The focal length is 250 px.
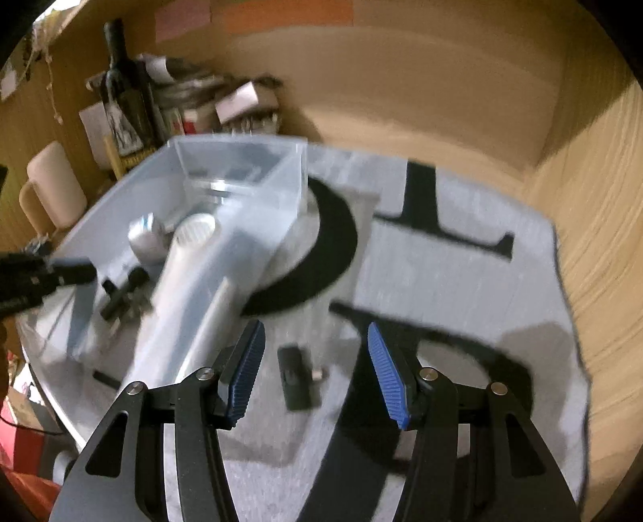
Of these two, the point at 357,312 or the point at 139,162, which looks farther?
the point at 139,162

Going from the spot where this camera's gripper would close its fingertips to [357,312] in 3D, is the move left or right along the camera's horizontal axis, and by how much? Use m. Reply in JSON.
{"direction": "right", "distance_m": 0.030}

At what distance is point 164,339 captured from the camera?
5.27 inches

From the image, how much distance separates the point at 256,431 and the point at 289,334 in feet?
0.235

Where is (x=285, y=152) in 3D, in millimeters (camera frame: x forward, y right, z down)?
(204, -26, -102)

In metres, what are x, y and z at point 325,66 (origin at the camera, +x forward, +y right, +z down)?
(0.277, 0.017, -0.294)

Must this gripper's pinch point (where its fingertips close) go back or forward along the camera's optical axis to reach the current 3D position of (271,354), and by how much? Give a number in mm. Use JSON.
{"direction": "forward", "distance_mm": 29}

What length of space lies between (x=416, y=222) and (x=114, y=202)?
30.5cm

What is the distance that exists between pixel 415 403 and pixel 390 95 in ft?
1.218

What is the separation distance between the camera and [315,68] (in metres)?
0.282

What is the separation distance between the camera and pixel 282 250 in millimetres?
218

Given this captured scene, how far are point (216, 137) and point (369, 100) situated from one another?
23.1 centimetres

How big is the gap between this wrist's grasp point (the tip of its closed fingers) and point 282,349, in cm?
4.1

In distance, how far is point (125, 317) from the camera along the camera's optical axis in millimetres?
167

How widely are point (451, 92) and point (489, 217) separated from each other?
18.5 centimetres

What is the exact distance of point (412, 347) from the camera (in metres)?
0.159

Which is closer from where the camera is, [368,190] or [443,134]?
[368,190]

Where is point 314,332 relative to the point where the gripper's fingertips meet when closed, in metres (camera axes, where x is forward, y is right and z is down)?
(0.040, -0.001, 0.009)

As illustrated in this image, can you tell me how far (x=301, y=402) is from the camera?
5.38 inches

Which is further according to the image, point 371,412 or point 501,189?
point 501,189

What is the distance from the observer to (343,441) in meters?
0.120

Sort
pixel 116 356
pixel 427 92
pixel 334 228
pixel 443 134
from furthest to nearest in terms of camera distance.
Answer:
pixel 443 134 → pixel 427 92 → pixel 334 228 → pixel 116 356

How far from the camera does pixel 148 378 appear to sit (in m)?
0.120

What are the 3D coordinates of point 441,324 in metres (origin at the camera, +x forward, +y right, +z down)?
(0.169, 0.097, 0.044)

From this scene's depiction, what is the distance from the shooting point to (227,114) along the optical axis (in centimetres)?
30.0

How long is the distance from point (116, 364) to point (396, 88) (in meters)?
0.452

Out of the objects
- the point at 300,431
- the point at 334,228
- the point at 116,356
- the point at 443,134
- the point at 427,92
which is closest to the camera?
the point at 300,431
